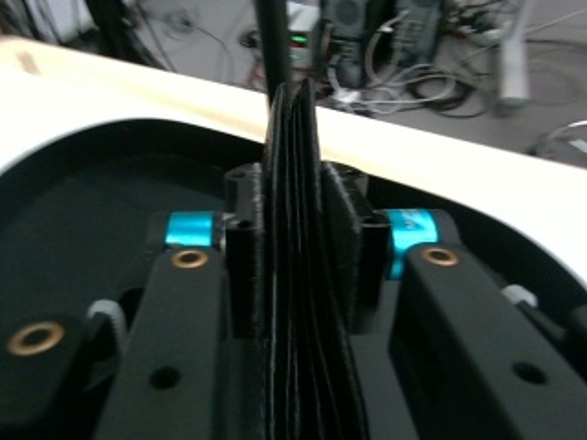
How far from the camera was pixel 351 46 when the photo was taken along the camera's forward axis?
1267 millimetres

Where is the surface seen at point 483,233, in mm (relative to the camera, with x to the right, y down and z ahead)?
(75, 6, 166)

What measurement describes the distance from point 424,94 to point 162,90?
1140 millimetres

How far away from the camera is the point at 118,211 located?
0.707ft

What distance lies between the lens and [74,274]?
0.190 m

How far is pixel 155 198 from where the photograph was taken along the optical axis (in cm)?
22.1

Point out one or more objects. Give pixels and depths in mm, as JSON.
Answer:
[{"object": "black sheet", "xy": [296, 228], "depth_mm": 102}]

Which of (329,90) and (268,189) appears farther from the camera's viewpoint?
(329,90)

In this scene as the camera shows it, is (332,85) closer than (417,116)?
No

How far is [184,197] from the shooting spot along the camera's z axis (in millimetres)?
222

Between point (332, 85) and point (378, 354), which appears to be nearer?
point (378, 354)

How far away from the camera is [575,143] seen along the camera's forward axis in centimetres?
110.2

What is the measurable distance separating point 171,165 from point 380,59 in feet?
4.182

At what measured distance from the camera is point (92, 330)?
0.062m

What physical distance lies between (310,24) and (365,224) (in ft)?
4.777

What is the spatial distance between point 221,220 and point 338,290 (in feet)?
0.106

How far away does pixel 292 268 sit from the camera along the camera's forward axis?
97mm

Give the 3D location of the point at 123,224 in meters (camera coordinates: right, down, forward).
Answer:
(-0.093, 0.002, 0.210)
